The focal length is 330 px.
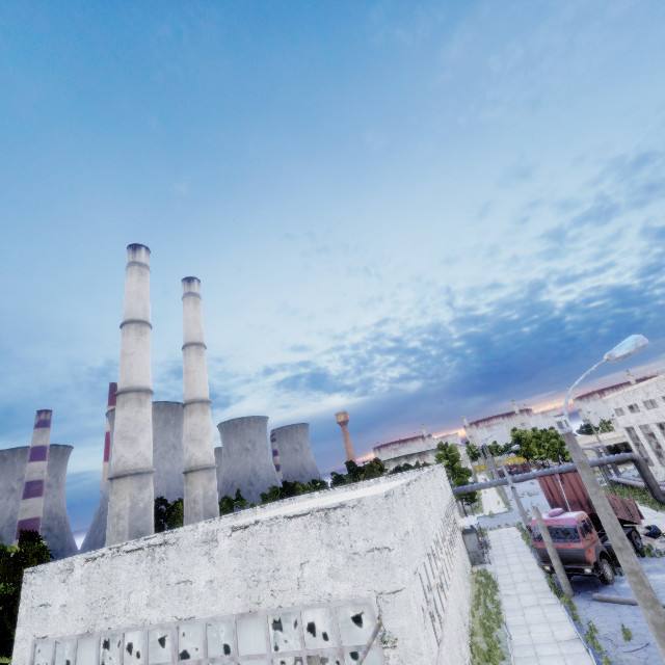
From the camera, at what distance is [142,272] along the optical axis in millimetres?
31141

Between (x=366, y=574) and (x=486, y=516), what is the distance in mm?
43248

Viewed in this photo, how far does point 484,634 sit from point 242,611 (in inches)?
518

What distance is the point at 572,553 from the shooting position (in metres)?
19.3

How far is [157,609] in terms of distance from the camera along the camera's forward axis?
512 inches

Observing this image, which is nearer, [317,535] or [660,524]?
[317,535]

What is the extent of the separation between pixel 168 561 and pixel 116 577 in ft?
9.37

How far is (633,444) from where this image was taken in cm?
4556

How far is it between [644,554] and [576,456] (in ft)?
76.0

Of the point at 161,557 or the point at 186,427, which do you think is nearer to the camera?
the point at 161,557

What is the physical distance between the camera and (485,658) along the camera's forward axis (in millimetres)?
14922

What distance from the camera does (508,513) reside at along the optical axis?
4388 cm

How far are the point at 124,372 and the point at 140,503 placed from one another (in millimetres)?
9960

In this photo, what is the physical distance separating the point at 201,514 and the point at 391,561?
23253 mm

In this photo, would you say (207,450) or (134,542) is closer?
(134,542)

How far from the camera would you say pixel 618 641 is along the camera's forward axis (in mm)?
14234

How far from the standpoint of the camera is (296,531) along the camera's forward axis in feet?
39.2

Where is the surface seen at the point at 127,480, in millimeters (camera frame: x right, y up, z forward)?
(-14369, -10367, 23281)

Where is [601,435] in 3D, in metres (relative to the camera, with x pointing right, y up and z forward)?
(52.71, -20.29, 65.25)

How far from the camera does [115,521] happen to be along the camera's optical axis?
22.2m

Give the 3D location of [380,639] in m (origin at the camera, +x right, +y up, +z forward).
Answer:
(1.46, -9.29, 10.06)

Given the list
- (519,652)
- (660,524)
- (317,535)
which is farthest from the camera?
(660,524)

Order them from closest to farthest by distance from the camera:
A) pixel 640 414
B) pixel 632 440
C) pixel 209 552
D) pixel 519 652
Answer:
pixel 209 552
pixel 519 652
pixel 640 414
pixel 632 440
